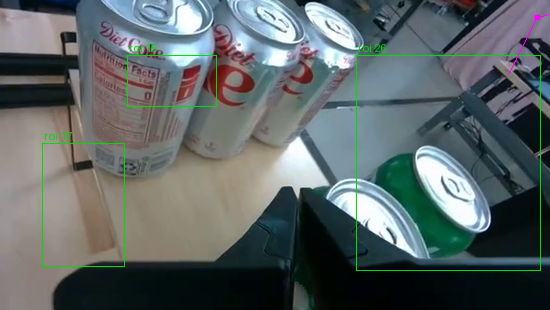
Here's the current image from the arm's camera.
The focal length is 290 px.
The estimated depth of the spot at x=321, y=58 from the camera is 21 cm.
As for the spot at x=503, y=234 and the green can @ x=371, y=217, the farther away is the spot at x=503, y=234.
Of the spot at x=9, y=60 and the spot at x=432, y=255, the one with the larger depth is the spot at x=9, y=60.
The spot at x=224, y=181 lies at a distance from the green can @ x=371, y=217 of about 15 cm.
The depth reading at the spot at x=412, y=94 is 302 cm.
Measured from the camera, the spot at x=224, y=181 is 24 cm away.
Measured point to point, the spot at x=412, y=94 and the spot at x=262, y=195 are 320 cm apart.
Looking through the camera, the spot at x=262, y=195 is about 25 cm away.
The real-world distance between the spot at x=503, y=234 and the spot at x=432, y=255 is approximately 208 cm.
